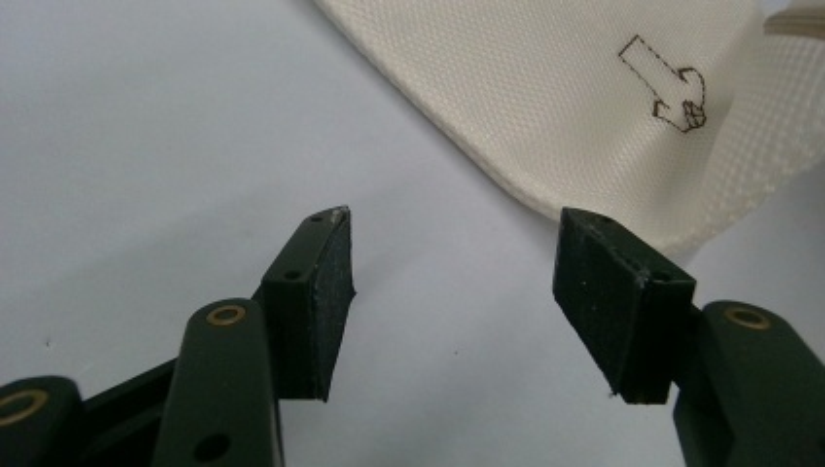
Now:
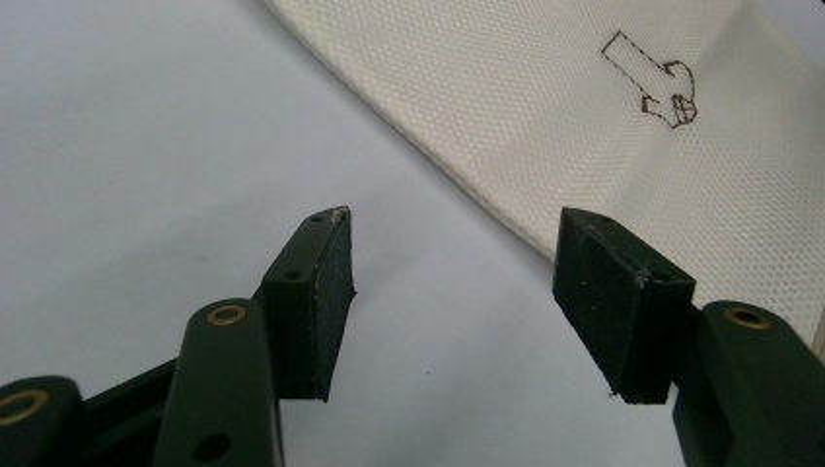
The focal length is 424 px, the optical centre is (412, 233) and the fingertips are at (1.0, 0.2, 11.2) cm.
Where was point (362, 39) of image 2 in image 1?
[393, 27]
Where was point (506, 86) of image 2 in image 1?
[527, 81]
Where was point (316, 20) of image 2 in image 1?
[351, 5]
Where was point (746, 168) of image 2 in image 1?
[751, 174]
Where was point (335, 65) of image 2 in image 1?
[368, 48]
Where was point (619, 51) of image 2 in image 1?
[636, 55]
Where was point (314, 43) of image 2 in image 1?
[348, 27]
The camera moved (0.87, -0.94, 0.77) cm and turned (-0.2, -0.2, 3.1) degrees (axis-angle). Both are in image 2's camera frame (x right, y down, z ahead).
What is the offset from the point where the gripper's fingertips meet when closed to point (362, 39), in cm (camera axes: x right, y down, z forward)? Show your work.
Same point in image 1: (393, 27)
Lens distortion: small
With the camera's turn undone = (393, 27) rotated by (0.2, 0.2, -3.1) degrees = (383, 27)
Disparity in x = 383 - 362 = 21 px
Pixels from centre = 383 - 412 = -29 px
Depth = (focal length * move right - pixels from centre * move ahead) / disparity = (424 * 0.87 - (-29) * 0.77) / 21 = (368.88 - (-22.33)) / 21 = 391.21 / 21 = 18.6 cm
Right of the camera = (x - centre x) * depth / focal length = (362 - 412) * 18.6 / 424 = -2.2 cm
Down from the camera = (y - centre y) * depth / focal length = (39 - 233) * 18.6 / 424 = -8.5 cm
Offset = (right, down, depth) - fingertips = (-2.2, -8.5, 18.6) - (1.0, 0.2, 11.2) = (-3.2, -8.7, 7.4) cm
Is that point where the fingertips would close? no
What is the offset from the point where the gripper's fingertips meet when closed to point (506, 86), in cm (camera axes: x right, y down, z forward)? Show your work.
Same point in image 1: (527, 81)
Lens distortion: small
With the camera's turn undone = (527, 81) rotated by (0.2, 0.2, -3.1) degrees = (520, 73)
Disparity in x = 520 - 506 = 14 px
Pixels from centre = 520 - 412 = 108 px
Depth = (focal length * move right - pixels from centre * move ahead) / disparity = (424 * 0.87 - 108 * 0.77) / 14 = (368.88 - 83.16) / 14 = 285.72 / 14 = 20.4 cm
Right of the camera = (x - centre x) * depth / focal length = (506 - 412) * 20.4 / 424 = 4.5 cm
Down from the camera = (y - centre y) * depth / focal length = (86 - 233) * 20.4 / 424 = -7.1 cm
Offset = (right, down, depth) - fingertips = (4.5, -7.1, 20.4) - (1.0, 0.2, 11.2) = (3.5, -7.3, 9.2) cm
Is that point where the fingertips would close? no
